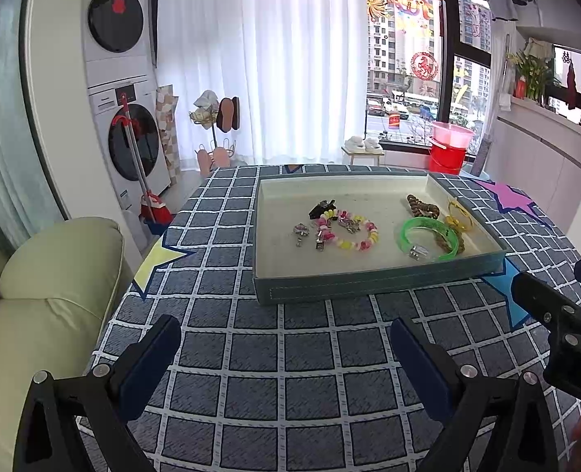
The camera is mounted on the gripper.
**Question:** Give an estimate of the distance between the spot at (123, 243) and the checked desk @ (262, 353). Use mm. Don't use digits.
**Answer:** Four hundred sixty-one millimetres

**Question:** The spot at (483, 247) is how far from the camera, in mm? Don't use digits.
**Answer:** Two hundred sixty millimetres

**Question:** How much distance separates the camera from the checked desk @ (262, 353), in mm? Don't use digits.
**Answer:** One hundred eighty-two millimetres

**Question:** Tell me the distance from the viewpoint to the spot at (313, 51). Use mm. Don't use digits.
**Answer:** One thousand three hundred ninety-two millimetres

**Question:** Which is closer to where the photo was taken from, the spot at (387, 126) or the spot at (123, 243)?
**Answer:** The spot at (123, 243)

